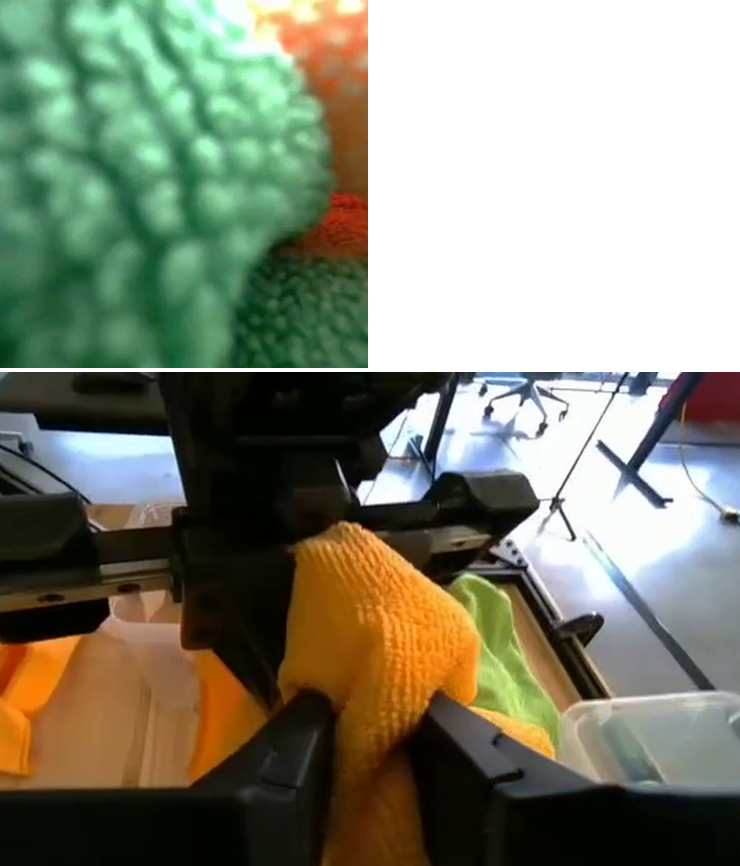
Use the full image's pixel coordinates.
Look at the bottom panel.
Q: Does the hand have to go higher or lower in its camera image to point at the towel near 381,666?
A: Up
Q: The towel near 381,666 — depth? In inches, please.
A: 3.4 in
